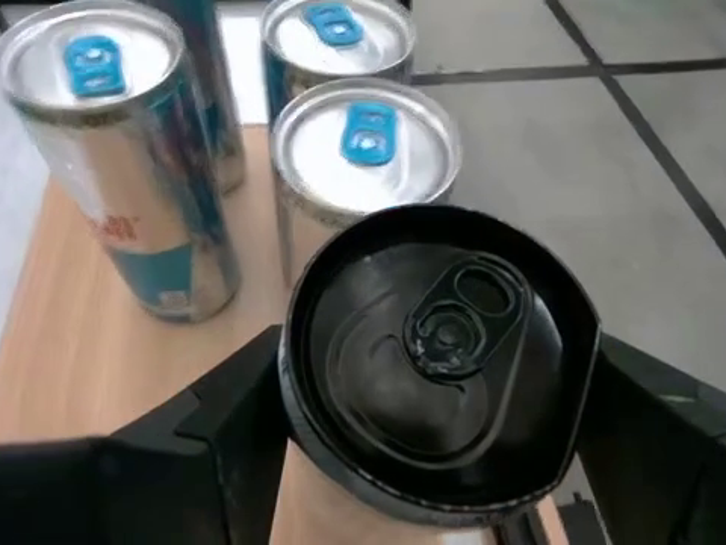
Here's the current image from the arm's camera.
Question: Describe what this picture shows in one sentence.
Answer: A gripper holds a can with a black top above a light wooden surface, with several silver-topped drink cans standing behind it and grey tiles to the right.

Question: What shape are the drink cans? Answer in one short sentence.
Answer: They are cylindrical.

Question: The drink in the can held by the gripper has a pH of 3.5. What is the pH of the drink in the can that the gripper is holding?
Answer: pH 3.5

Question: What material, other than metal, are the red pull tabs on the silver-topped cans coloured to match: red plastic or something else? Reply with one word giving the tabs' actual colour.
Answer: Blue

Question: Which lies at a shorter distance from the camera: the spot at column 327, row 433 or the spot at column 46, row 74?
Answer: spot at column 327, row 433

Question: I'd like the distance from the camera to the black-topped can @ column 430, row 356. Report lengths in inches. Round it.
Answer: 3

